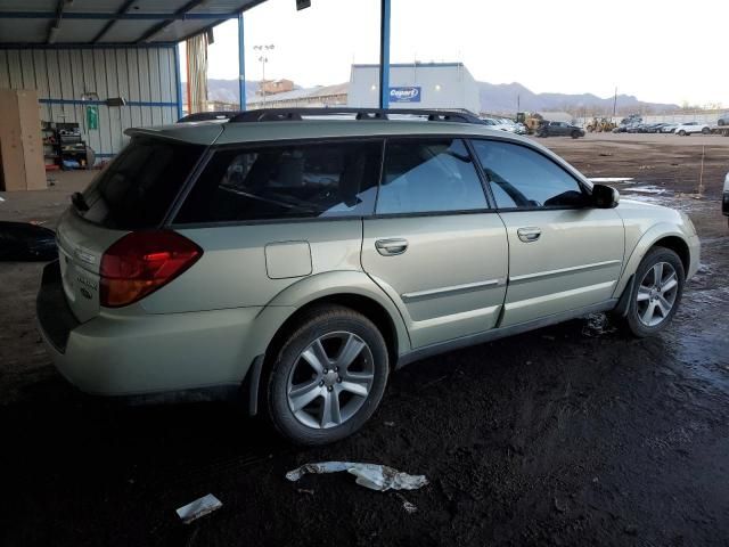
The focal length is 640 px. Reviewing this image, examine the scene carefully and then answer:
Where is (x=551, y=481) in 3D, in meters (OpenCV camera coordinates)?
(0.87, 0.96, 2.96)

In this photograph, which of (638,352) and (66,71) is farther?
(66,71)

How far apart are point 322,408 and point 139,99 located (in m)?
23.9

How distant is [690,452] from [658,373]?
1.08 metres

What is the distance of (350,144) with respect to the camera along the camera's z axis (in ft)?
11.1

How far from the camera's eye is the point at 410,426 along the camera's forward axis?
350cm

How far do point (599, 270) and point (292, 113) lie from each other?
2332 millimetres

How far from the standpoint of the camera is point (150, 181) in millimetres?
3041

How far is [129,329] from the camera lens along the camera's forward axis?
2.72m

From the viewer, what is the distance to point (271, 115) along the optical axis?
11.6 ft

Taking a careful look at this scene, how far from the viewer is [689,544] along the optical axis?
254cm

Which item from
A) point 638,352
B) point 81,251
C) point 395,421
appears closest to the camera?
point 81,251

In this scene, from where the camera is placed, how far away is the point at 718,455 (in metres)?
3.21

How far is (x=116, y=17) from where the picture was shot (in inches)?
677

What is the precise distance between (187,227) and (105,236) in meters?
0.39

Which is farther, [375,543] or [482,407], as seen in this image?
[482,407]

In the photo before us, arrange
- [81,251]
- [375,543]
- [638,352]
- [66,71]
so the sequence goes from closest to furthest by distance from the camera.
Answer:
1. [375,543]
2. [81,251]
3. [638,352]
4. [66,71]

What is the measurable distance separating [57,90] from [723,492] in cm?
2500

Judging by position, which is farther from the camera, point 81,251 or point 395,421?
point 395,421

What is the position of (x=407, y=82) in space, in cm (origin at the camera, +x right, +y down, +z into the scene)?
(347, -1548, 5188)

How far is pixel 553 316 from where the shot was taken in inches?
166

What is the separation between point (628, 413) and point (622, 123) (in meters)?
80.4

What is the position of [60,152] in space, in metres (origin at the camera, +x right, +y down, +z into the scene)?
(-10.52, -4.20, 22.16)
